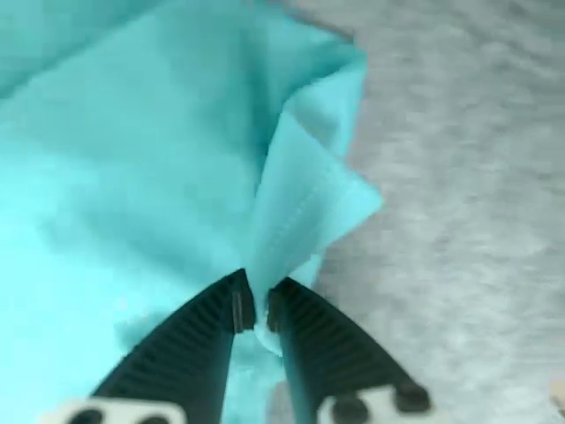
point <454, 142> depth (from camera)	4.8 inches
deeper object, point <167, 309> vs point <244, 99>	point <167, 309>
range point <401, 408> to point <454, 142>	3.2 inches
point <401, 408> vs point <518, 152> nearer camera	point <401, 408>
